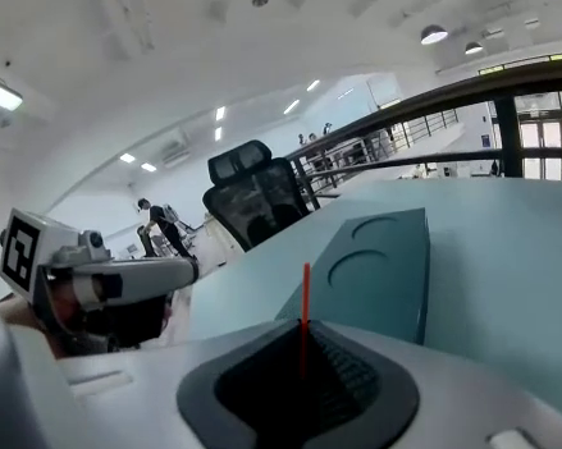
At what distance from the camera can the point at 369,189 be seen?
68.2cm

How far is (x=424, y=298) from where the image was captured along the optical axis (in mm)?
153

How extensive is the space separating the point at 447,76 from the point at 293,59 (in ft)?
17.372

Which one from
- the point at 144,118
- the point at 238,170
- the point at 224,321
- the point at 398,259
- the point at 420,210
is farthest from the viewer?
the point at 144,118

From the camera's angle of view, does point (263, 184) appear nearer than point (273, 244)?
No

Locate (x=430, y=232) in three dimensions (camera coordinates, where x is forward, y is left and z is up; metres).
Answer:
(0.311, -0.290, -0.015)

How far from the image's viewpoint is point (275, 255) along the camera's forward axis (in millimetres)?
550

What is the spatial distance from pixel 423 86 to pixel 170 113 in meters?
6.068

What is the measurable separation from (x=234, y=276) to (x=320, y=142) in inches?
37.01

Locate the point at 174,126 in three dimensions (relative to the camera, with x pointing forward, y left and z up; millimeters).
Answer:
(2430, 1518, 1372)

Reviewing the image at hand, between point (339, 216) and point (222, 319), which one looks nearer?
point (222, 319)

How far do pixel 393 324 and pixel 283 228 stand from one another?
0.937 meters

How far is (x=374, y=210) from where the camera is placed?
514mm

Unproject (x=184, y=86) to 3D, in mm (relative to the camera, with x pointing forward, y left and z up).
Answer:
(2347, 1428, 1973)

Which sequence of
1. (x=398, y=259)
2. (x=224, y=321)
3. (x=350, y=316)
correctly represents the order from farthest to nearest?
(x=224, y=321) > (x=398, y=259) > (x=350, y=316)

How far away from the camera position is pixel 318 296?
0.215m

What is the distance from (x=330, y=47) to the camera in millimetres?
2947

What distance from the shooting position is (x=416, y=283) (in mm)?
157

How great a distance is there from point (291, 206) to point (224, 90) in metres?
2.551

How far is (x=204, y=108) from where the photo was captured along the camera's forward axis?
2.475 m

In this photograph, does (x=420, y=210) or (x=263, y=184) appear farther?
(x=263, y=184)

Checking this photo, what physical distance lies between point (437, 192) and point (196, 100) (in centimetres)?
310.0

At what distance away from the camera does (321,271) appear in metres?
0.255
